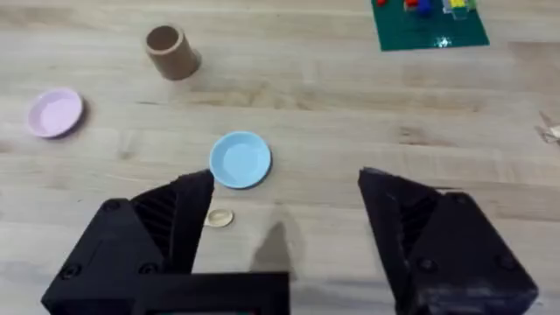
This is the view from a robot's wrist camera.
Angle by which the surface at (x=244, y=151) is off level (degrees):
4°
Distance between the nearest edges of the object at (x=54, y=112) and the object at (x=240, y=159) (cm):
19.9cm
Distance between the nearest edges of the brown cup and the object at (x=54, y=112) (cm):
11.5cm
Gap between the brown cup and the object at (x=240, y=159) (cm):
11.7cm
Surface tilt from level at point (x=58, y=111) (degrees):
5°
